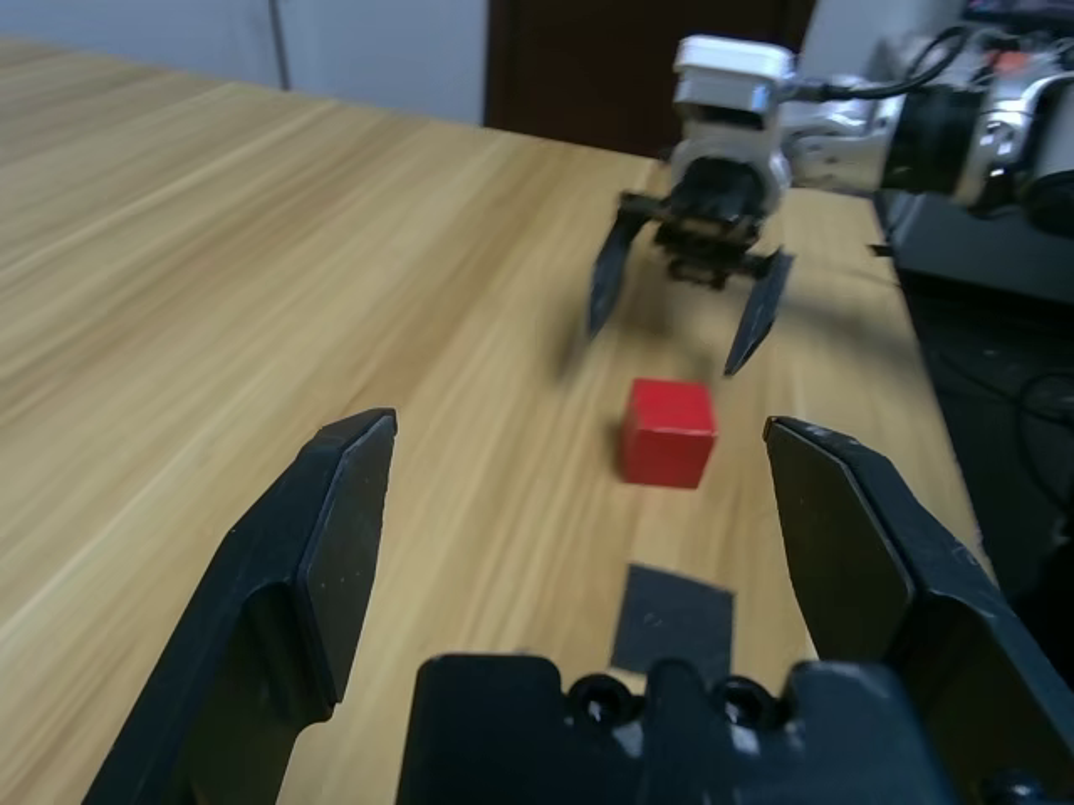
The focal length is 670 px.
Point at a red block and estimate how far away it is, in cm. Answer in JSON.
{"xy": [668, 423], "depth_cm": 32.6}
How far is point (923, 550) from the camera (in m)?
0.080
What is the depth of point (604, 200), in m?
0.638
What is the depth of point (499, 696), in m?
0.061
